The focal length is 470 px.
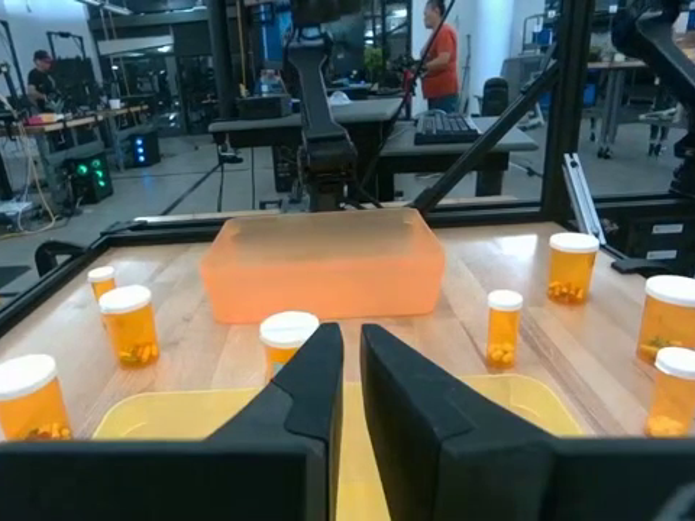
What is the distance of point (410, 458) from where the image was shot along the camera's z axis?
2.77 inches

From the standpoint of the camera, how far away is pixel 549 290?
517 millimetres

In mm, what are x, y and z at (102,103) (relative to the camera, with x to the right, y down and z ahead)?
(-2518, -1613, 4607)

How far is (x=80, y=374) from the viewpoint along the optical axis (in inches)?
15.94

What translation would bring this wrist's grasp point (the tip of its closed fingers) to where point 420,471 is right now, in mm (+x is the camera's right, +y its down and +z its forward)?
(9, 9, -43)

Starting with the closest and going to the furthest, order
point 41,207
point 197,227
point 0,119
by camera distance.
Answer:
point 197,227
point 0,119
point 41,207

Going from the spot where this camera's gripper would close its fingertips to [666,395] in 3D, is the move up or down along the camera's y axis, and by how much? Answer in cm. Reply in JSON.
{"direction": "down", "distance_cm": 6.5}

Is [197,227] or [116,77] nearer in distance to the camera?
[197,227]

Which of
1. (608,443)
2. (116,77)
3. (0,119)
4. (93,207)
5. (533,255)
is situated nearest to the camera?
(608,443)

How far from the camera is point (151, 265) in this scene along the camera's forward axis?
2.140 ft

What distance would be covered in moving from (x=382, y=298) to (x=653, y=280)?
0.230m

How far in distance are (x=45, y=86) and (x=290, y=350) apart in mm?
4987

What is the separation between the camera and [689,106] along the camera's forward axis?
29.91 inches

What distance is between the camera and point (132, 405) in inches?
10.40

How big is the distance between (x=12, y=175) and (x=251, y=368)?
15.936 ft

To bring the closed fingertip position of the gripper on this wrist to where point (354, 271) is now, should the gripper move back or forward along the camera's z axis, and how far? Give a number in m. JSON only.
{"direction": "forward", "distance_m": 0.357}

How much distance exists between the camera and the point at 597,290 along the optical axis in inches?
21.05

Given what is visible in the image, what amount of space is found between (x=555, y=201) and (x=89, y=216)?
4225 mm

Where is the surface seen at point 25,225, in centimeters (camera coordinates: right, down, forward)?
(-274.6, -30.4, 376.2)

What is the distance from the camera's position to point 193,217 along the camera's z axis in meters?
0.871

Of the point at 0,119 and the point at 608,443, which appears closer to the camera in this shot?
the point at 608,443

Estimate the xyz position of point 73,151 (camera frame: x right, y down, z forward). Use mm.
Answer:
(-2674, -1067, 4350)

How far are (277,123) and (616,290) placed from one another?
83.1 centimetres

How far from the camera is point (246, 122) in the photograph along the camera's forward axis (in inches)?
46.01

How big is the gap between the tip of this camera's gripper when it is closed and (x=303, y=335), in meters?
0.229

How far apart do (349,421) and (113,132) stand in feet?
17.621
